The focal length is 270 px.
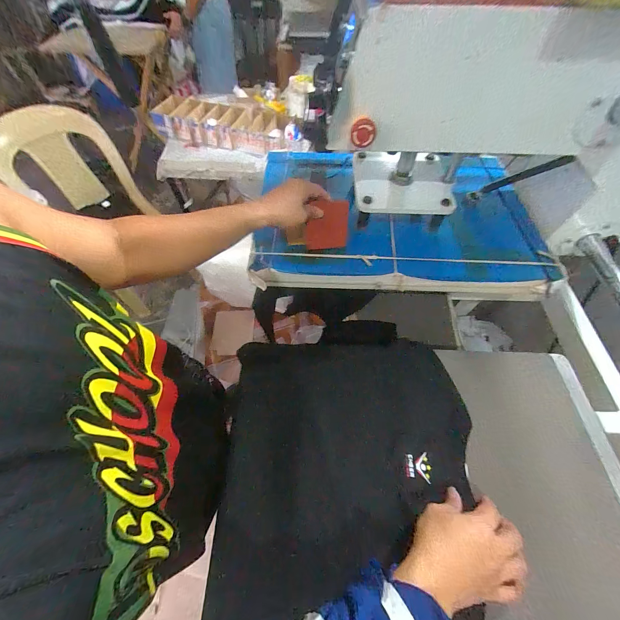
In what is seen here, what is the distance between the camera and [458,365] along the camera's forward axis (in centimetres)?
53.7

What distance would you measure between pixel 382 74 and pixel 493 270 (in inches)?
15.55

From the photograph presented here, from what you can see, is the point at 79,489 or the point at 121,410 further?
the point at 121,410

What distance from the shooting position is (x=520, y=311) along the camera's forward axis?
1.049 metres

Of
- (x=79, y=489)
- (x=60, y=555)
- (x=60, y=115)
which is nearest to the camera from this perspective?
(x=60, y=555)

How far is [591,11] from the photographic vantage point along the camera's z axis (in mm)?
282

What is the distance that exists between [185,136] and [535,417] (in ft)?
4.739

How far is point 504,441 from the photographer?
494 millimetres

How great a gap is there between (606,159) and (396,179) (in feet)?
1.065

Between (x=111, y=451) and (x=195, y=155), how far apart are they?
4.274 feet

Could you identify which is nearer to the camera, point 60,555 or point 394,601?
point 60,555

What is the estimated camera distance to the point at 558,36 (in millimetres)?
306

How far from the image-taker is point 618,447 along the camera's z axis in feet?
1.759

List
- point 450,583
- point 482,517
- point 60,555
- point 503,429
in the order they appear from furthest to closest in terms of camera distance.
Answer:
point 503,429
point 482,517
point 450,583
point 60,555

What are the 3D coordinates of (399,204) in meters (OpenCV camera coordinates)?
(0.174, -0.205, 0.526)

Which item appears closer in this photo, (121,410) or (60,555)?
(60,555)

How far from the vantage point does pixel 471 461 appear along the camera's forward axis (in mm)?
511

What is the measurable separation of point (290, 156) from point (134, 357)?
2.070 feet

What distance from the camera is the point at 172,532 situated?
0.868 ft

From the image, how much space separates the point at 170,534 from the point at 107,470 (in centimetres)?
11.0

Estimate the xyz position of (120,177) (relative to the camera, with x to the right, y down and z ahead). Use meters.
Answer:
(-0.978, -0.685, 1.403)

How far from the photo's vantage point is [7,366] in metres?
0.157

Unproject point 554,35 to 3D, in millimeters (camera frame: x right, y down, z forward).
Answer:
(276, -309, 306)
